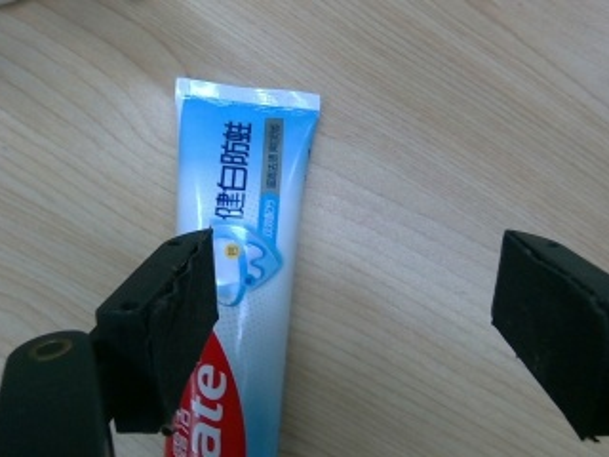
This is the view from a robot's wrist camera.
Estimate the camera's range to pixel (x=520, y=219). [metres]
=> 0.178 m
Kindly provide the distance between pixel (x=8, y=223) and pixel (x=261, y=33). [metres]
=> 0.130 m
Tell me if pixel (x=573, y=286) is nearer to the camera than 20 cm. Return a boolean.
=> true
